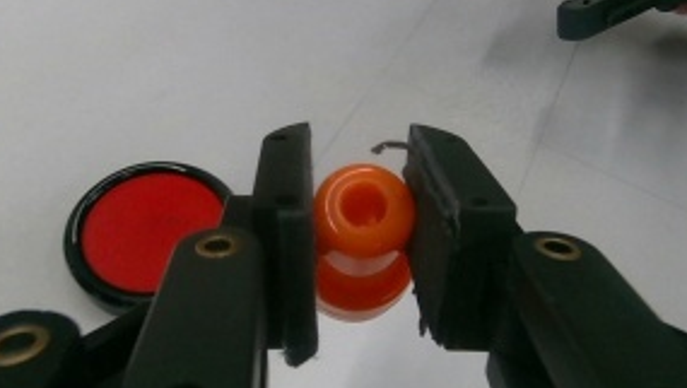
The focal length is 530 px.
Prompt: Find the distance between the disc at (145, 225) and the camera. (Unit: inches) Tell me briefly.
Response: Estimated at 8.0 inches.

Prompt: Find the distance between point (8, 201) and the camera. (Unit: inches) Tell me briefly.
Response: Estimated at 8.4 inches.

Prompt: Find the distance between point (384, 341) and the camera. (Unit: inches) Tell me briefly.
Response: Estimated at 7.9 inches.

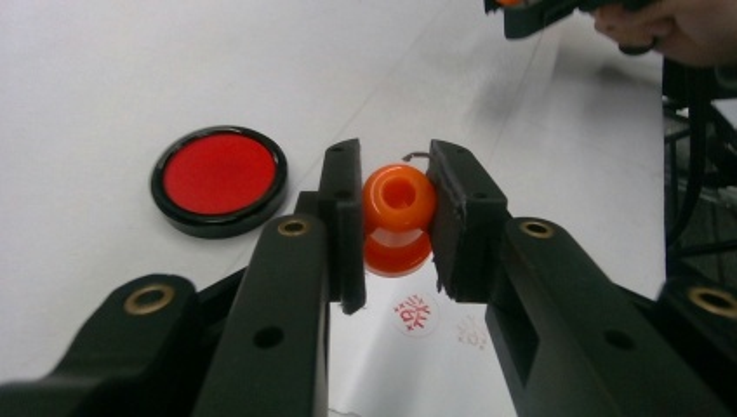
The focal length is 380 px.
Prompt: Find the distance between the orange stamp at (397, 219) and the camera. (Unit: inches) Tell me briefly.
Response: Estimated at 3.9 inches.

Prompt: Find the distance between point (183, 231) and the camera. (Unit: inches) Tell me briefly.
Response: Estimated at 7.3 inches.

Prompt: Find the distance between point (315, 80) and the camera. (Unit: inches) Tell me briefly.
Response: Estimated at 10.6 inches.

